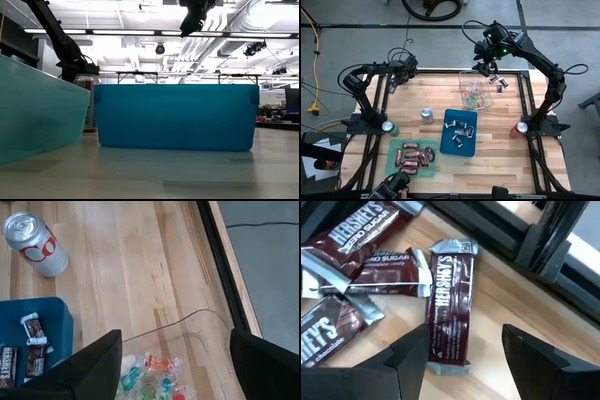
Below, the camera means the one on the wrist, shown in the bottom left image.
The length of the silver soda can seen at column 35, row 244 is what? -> 0.126 meters.
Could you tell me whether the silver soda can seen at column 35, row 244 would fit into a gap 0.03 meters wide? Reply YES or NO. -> NO.
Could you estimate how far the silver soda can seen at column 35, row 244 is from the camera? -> 0.362 meters.
